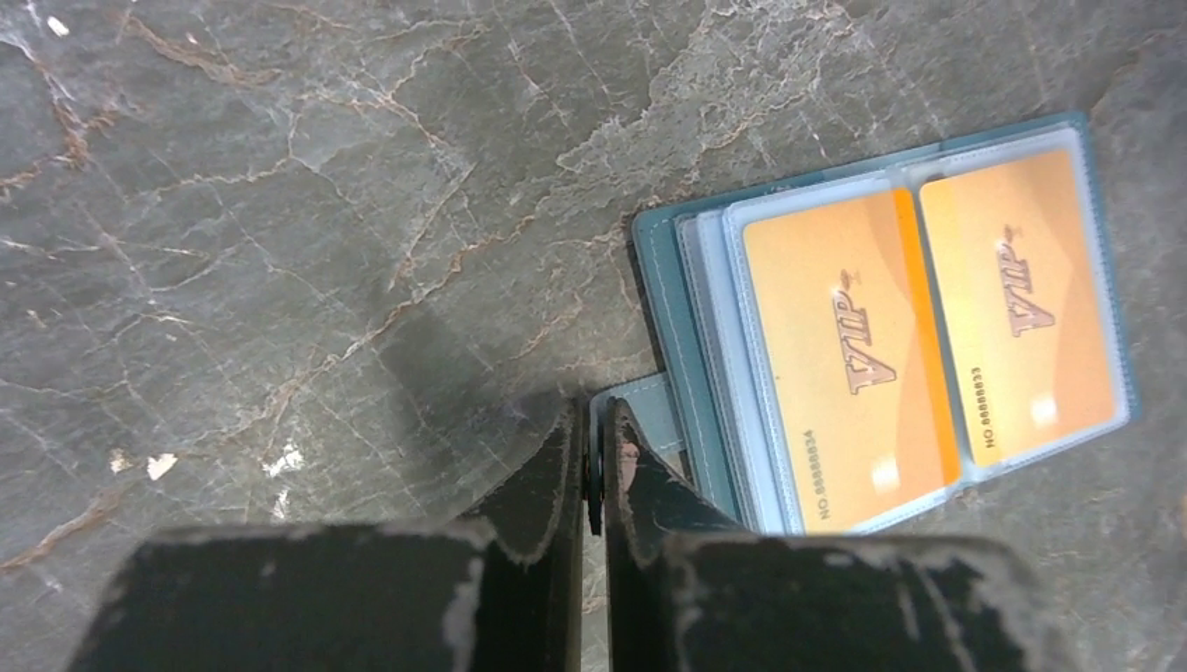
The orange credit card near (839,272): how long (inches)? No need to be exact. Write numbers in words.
Three inches

